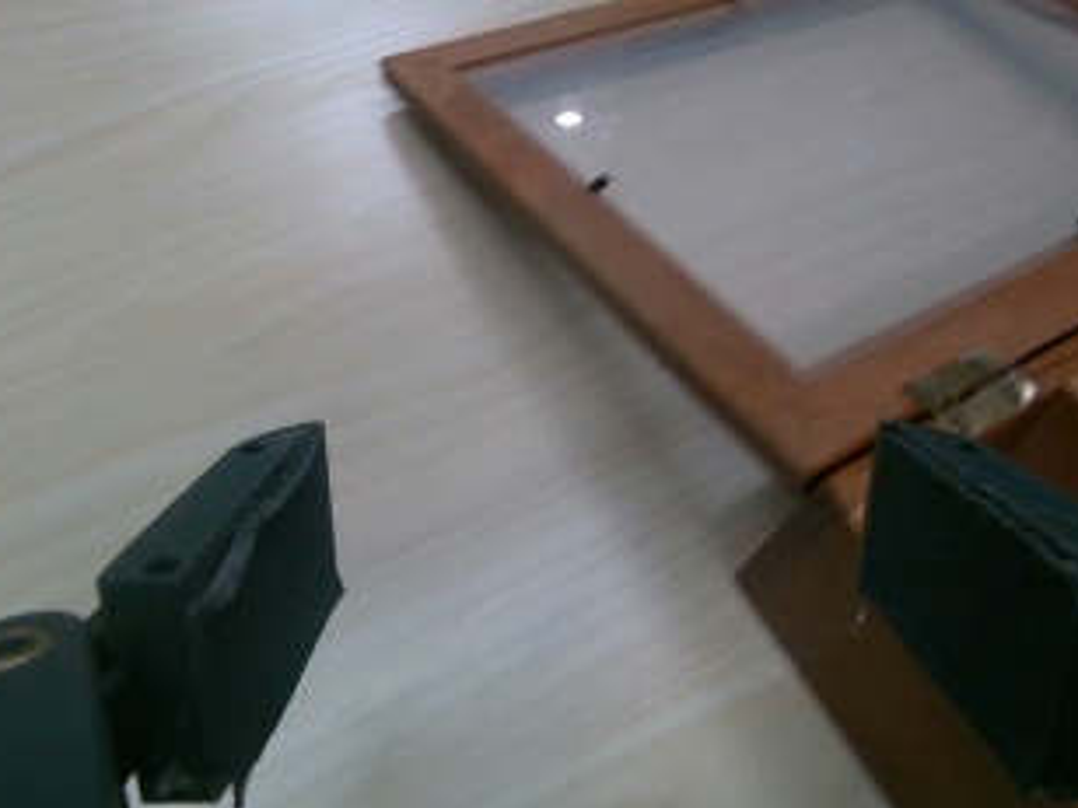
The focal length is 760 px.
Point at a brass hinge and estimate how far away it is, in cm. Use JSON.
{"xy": [974, 393], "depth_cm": 14.9}
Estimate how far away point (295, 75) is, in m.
0.260
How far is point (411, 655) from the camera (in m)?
0.163
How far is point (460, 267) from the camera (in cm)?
22.1
